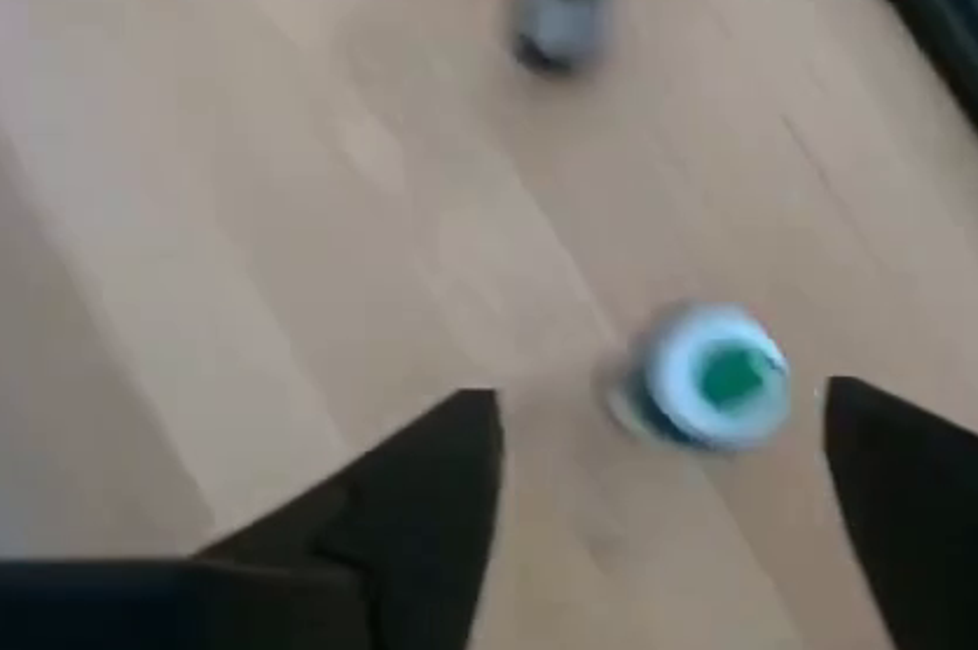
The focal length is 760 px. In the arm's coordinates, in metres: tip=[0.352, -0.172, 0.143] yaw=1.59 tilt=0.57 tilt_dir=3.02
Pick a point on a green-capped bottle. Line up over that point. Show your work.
Green-capped bottle: pixel (712, 379)
Where the gripper would land: (584, 422)
Error right in the image ≈ 0.021 m
Error up in the image ≈ 0.008 m
Image right, in the arm's axes = (cos(yaw), sin(yaw)) = (cos(1.59), sin(1.59)) = (-0.019, 1.000)
Image up, in the arm's axes = (-sin(yaw), cos(yaw)) = (-1.000, -0.019)
Move = error right × image right + error up × image up = 0.021 × (-0.019, 1.000) + 0.008 × (-1.000, -0.019) = (-0.008, 0.021) m
Goal = tip + move = (0.352, -0.172) + (-0.008, 0.021) = (0.344, -0.151) m
Distance to move = √((-0.008)² + 0.021²) = 0.022 m
Lined up before the move (within 0.02 m)? 0.022 ≥ 0.02, so no
